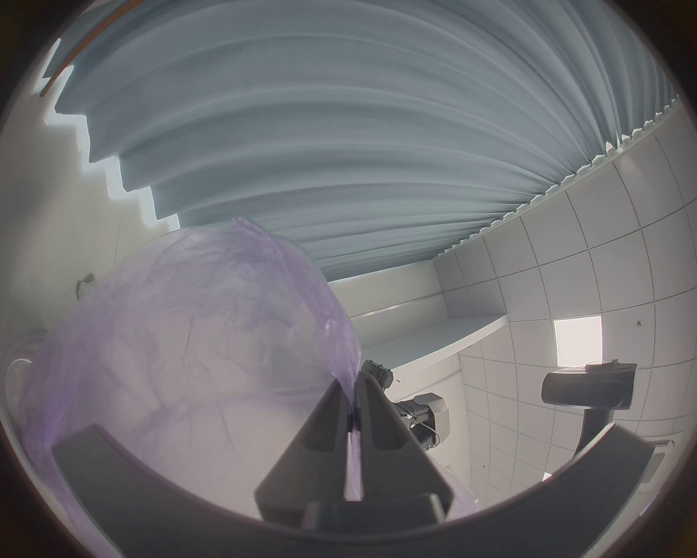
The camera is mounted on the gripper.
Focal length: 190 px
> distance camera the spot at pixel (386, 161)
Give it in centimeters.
That's 67.6 centimeters.
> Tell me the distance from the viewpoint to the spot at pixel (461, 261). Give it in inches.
Estimated at 92.2 inches.
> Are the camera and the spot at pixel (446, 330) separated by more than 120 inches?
nope
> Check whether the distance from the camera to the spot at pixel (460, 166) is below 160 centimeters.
yep
